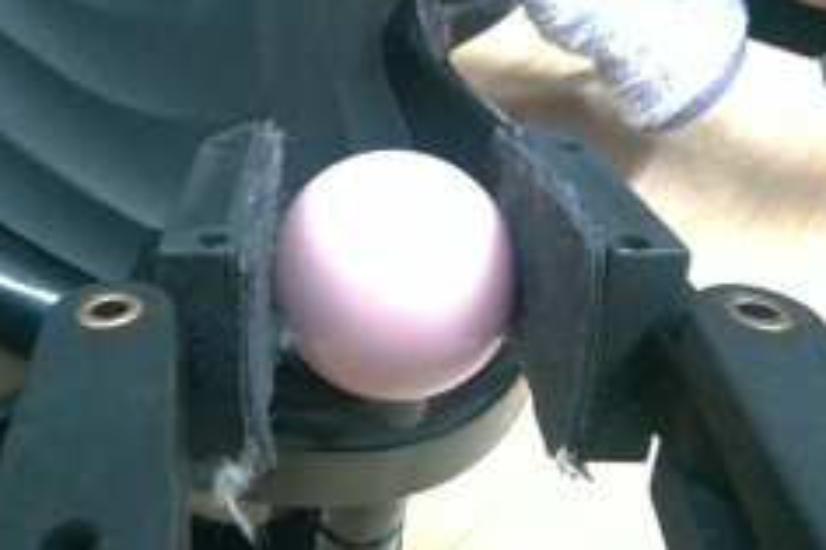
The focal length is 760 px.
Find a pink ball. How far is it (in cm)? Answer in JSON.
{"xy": [393, 271], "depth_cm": 8.9}
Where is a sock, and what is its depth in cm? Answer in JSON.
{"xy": [635, 1], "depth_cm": 29.0}
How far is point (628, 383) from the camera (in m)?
0.075
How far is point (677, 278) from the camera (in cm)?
7.1
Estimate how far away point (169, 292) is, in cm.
7.5
